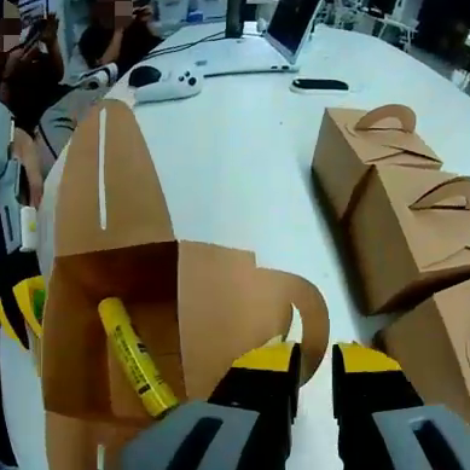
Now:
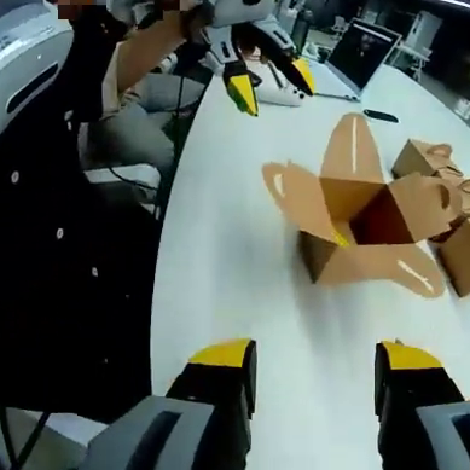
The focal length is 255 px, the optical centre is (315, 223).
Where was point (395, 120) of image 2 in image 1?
[344, 87]
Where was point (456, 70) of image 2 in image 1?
[447, 41]
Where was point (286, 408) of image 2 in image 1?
out of view
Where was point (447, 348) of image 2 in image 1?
out of view
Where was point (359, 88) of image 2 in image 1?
[292, 54]
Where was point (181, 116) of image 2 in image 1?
hidden
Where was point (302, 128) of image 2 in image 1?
[178, 127]
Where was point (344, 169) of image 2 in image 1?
[89, 227]
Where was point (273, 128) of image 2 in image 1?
hidden
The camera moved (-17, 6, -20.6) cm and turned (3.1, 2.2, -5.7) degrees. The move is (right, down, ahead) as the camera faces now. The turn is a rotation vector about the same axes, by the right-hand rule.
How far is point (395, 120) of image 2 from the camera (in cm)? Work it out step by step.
Same point in image 1: (344, 87)
Lens distortion: too large to triangulate
Estimated depth ≈ 69.2 cm
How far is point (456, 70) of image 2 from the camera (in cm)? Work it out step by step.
Same point in image 1: (447, 41)
Lens distortion: too large to triangulate
Estimated depth ≈ 405.7 cm
